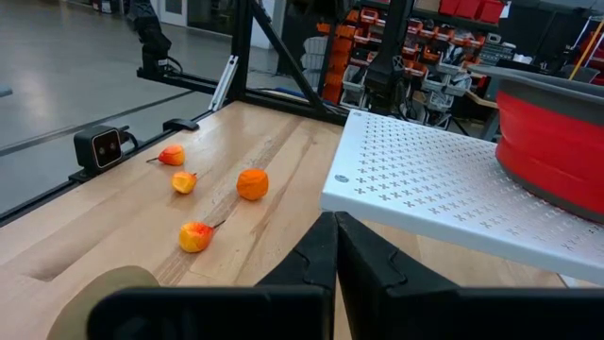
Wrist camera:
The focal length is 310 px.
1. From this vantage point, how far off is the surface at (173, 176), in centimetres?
38.7 centimetres.
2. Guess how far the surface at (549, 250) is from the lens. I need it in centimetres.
17.3 centimetres.
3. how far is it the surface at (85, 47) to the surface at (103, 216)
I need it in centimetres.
524.0 centimetres.
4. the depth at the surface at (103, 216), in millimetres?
327 millimetres.
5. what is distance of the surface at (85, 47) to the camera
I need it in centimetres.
429.6 centimetres.
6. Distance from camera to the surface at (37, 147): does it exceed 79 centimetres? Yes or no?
Yes.
